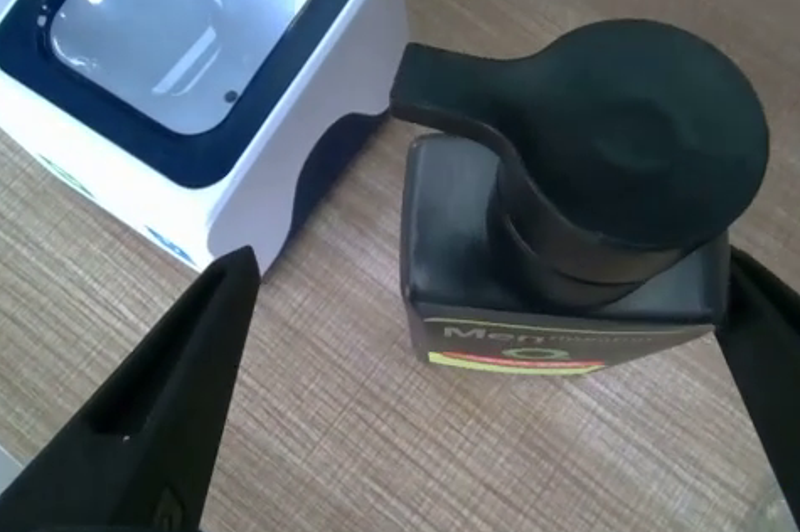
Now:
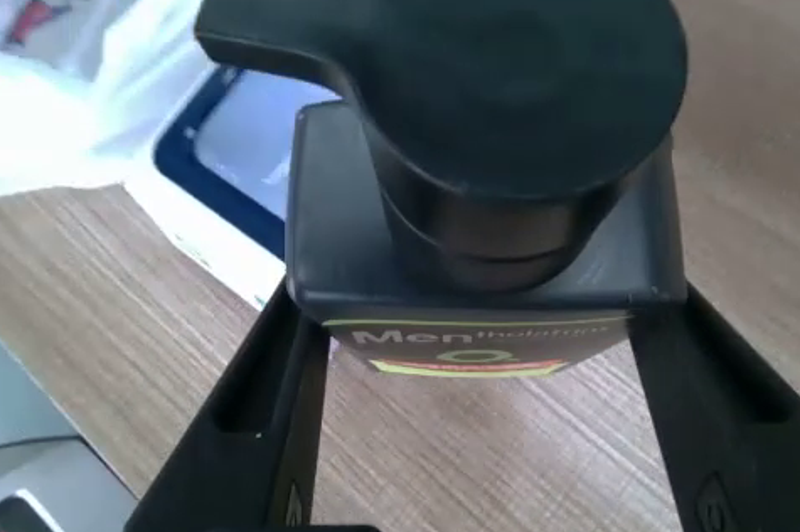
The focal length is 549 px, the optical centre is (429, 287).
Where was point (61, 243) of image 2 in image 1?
out of view
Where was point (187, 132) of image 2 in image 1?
[39, 19]
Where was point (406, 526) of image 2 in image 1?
[343, 482]
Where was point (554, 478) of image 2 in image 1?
[508, 420]
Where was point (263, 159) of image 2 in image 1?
[137, 51]
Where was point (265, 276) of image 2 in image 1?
[148, 199]
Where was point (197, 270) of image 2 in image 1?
[83, 202]
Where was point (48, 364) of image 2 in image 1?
out of view
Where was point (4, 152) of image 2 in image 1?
out of view
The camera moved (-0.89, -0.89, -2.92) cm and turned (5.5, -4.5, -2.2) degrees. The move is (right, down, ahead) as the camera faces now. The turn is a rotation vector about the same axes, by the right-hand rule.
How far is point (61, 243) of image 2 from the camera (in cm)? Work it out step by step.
In image 1: out of view, so can't triangulate
Estimated depth ≈ 25.5 cm
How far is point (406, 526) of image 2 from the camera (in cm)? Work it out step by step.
In image 1: (343, 482)
Lens distortion: small
Corrected for the turn = (343, 482) rotated by (-5.5, 4.5, 2.2) degrees = (376, 539)
Disparity in x = 376 - 406 = -30 px
Pixels from centre = 376 - 429 = -53 px
Depth = (focal length × move right - pixels from centre × move ahead) / disparity = (549 × (-0.89) - (-53) × (-2.92)) / (-30) = (-488.61 - 154.76) / (-30) = -643.37 / (-30) = 21.4 cm
